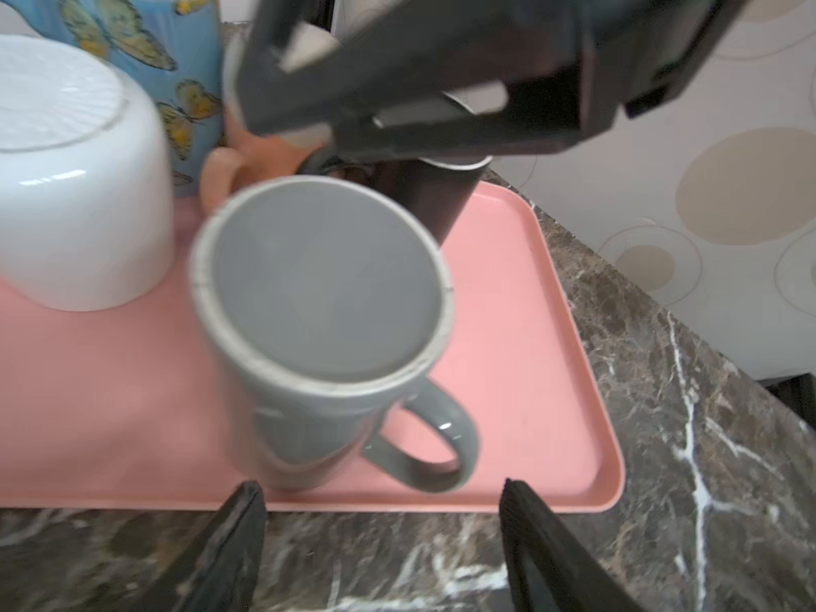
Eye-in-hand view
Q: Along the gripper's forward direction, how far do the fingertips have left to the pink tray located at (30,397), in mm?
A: 62 mm
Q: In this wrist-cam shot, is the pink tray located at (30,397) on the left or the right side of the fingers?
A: left
